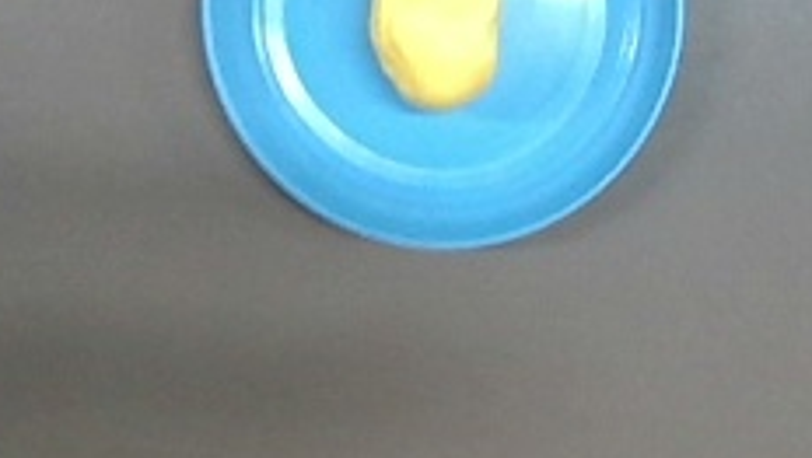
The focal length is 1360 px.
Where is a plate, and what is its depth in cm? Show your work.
Location: (488, 173)
Edge pixels: (204, 6), (680, 6)
Size in the image = 680 - 204 = 476 px
Real size ~ 19.5 cm
Distance = focal length * real size / size in the image = 1360 * 19.5 / 476 = 55.7 cm
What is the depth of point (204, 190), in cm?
58.0
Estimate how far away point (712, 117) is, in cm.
57.9
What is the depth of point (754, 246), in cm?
58.4
